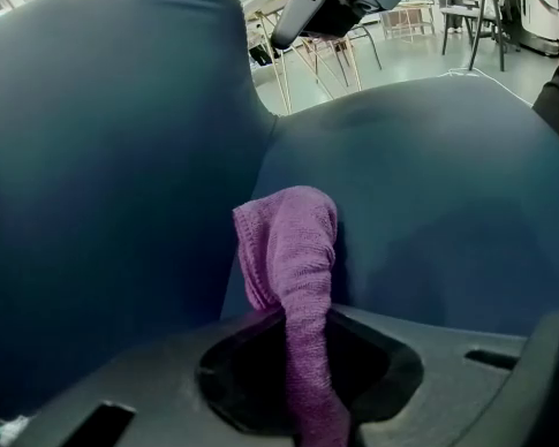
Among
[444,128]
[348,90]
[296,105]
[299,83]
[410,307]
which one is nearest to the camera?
[410,307]

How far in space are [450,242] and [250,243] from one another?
0.135 metres

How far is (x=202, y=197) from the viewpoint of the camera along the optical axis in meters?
0.148

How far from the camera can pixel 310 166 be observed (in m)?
0.181

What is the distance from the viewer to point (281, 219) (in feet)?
0.370

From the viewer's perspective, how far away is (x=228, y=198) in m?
0.171

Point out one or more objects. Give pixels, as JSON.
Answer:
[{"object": "backrest", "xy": [81, 135]}, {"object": "seat", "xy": [450, 192]}]

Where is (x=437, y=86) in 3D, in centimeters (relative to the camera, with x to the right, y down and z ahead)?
(20.9, -19.0, 14.2)

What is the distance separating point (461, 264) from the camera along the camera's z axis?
76mm

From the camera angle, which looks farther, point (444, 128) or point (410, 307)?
point (444, 128)

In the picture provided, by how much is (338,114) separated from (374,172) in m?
0.122

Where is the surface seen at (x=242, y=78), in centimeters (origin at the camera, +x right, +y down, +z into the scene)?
(-5.6, -19.8, 19.9)

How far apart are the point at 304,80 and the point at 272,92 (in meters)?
0.416

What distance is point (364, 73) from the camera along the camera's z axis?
3.475 ft

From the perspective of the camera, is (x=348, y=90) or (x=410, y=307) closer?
(x=410, y=307)

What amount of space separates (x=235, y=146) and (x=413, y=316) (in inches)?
8.74

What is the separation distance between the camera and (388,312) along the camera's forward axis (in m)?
0.090

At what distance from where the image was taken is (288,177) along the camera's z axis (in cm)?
18.8
